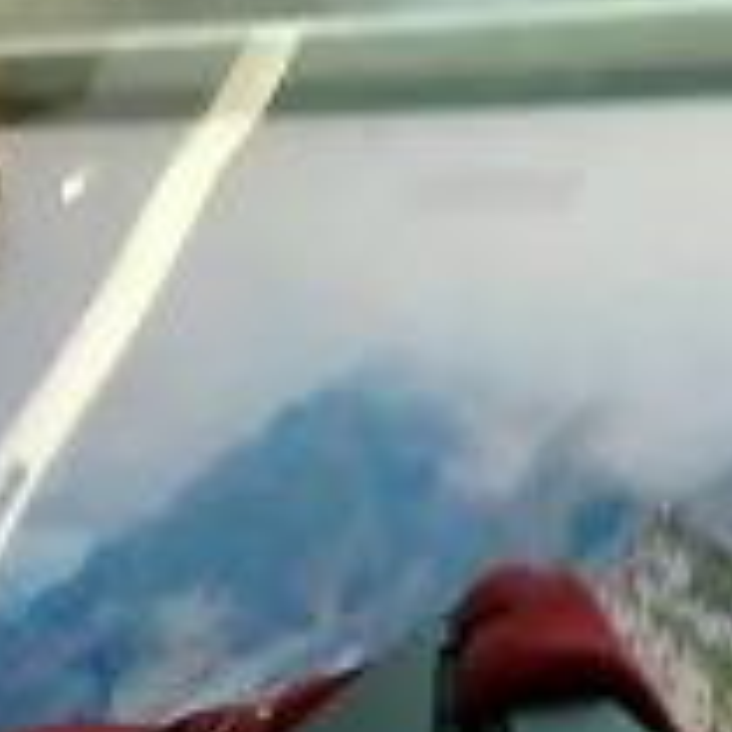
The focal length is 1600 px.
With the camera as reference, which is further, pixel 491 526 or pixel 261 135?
pixel 261 135

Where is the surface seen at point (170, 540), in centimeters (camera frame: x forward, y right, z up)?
(88.9, -10.8, -9.7)

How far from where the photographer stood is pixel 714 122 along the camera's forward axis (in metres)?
1.006

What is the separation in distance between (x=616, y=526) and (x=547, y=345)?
146mm

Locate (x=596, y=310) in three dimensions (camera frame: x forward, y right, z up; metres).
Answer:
(0.917, 0.132, 0.032)

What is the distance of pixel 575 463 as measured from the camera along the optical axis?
2.752ft

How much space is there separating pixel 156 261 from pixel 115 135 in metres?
0.167

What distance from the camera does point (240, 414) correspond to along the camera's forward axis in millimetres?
944

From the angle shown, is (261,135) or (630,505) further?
(261,135)

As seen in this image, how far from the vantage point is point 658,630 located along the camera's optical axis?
744mm

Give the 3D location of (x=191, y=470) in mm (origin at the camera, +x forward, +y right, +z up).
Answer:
(923, -100, -60)

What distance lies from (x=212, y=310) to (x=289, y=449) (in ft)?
0.486

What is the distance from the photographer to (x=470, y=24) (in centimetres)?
113.9

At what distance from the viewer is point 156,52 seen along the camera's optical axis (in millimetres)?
1266

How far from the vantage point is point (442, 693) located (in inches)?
5.53

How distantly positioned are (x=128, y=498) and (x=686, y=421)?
1.053 feet

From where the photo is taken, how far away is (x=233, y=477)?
90.9cm

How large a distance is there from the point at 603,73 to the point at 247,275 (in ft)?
0.900

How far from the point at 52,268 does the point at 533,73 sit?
1.158 feet

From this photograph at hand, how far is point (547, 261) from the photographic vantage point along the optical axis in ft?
3.148
